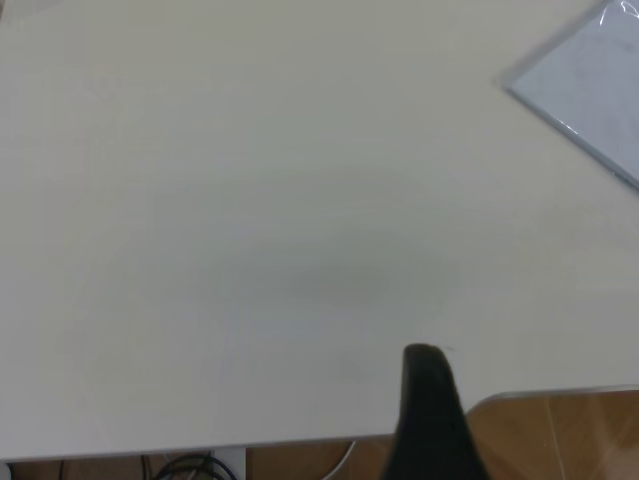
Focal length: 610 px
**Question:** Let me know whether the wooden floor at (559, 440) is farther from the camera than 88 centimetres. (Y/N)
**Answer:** Y

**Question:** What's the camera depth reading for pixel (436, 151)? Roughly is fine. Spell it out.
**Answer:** fifty-four centimetres

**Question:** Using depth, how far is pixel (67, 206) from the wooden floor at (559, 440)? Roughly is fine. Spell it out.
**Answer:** one hundred four centimetres

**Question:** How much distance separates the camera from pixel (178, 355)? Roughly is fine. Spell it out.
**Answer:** forty-seven centimetres

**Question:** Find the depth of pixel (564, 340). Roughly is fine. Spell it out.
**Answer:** forty-seven centimetres

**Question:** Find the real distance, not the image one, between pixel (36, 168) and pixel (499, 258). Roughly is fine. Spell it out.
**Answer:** forty centimetres

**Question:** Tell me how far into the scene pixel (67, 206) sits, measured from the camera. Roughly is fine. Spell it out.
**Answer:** fifty-two centimetres

